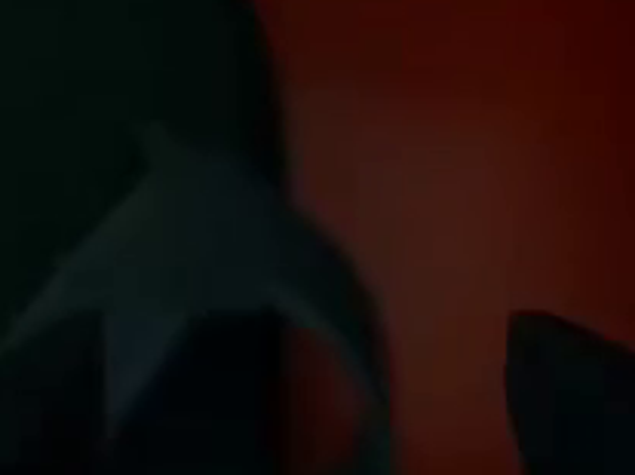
Ranking the point at (x=84, y=133) and the point at (x=338, y=102) by depth, the farther comes out as the point at (x=338, y=102).
Ranking the point at (x=492, y=387) and the point at (x=13, y=191) by depth, the farther comes out as the point at (x=492, y=387).
Ranking the point at (x=41, y=47) and the point at (x=486, y=255) by depth, the farther comes out as the point at (x=486, y=255).
